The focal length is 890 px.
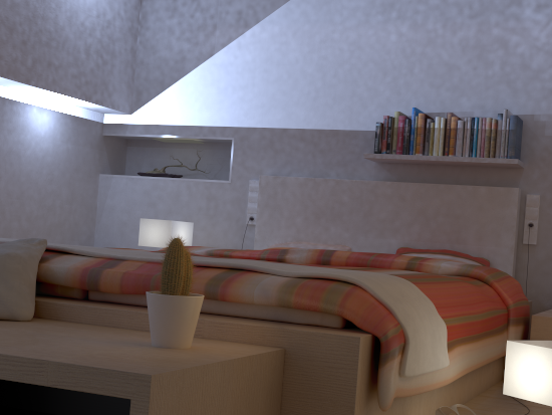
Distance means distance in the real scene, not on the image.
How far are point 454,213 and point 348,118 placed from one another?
94 cm

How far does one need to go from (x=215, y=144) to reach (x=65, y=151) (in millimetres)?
1006

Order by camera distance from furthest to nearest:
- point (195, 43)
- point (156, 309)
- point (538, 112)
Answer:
point (195, 43), point (538, 112), point (156, 309)

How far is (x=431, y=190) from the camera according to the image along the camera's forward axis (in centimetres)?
521

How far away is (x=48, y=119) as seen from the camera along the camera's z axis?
582cm

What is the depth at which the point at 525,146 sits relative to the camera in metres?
5.10

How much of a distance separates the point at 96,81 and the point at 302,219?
162 centimetres

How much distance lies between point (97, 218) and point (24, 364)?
4468 millimetres

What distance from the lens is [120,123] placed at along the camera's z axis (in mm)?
6279

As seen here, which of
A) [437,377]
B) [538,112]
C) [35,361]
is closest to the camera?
[35,361]

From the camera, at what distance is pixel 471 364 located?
323cm

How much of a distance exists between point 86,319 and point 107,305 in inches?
3.0

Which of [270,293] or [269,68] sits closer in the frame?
[270,293]

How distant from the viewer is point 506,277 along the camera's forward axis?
13.7 feet

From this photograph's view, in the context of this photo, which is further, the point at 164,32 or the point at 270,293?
the point at 164,32

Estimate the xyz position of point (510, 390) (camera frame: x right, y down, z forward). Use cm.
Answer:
(72, 57, 269)

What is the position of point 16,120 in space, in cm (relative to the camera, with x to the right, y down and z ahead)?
(-156, -53, 556)

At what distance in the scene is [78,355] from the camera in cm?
199

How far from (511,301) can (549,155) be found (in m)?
1.36

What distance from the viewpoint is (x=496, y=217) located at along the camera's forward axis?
5.04m

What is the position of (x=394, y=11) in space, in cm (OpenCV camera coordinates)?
(73, -121, 549)

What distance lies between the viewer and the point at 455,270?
13.5ft

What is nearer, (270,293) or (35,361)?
(35,361)
